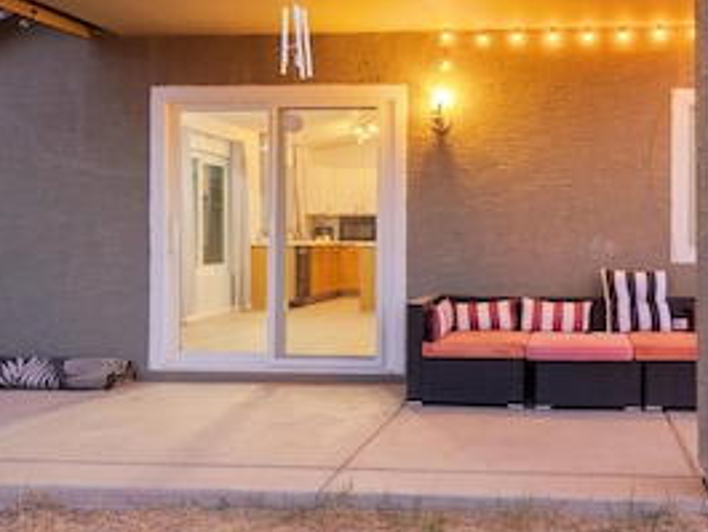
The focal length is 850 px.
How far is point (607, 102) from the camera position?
20.7 feet

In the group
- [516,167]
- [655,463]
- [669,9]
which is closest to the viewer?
[655,463]

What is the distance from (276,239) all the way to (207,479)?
9.57ft

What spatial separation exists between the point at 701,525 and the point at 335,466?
6.10 feet

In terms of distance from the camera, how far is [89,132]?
24.1 ft

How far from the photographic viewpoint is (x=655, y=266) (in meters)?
6.30

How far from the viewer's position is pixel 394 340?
22.3 ft

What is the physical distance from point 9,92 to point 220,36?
1.80 metres

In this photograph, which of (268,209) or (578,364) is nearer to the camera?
(578,364)

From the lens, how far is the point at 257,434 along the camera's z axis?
5.33 m

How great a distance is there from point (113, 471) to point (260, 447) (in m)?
0.77

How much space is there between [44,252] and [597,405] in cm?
462

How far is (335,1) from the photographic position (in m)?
5.78

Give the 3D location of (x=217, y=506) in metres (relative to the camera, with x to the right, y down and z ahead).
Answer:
(-0.60, 1.11, 4.20)

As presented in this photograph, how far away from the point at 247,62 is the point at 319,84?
0.61 meters

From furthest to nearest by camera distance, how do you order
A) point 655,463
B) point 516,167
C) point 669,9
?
point 516,167, point 669,9, point 655,463

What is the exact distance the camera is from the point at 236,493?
13.8ft

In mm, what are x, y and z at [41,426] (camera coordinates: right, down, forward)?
(-1878, 977, 5756)

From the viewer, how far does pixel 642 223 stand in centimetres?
630

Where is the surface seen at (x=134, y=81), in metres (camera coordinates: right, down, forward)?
(-1.73, -1.51, 7.27)

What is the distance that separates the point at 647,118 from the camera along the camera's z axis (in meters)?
6.24

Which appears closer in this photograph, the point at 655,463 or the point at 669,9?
the point at 655,463

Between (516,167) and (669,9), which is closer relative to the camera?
(669,9)
